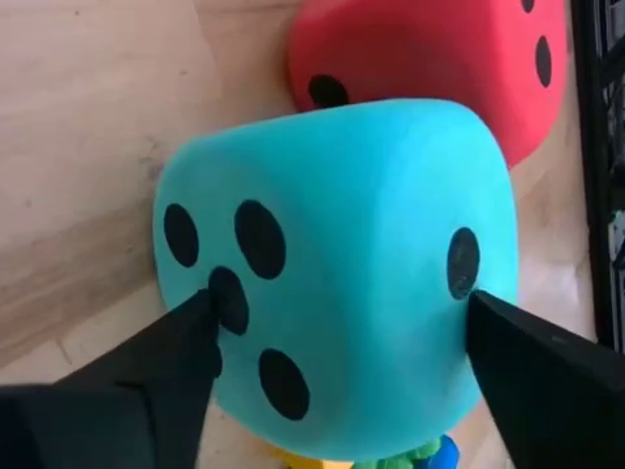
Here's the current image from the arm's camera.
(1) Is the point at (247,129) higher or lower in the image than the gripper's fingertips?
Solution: higher
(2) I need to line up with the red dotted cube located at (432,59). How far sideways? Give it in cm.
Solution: 3.1 to the right
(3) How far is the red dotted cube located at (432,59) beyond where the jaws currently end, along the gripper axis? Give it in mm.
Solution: 50
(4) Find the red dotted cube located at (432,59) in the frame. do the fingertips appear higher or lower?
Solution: lower
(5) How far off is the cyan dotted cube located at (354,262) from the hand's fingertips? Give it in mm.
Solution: 33
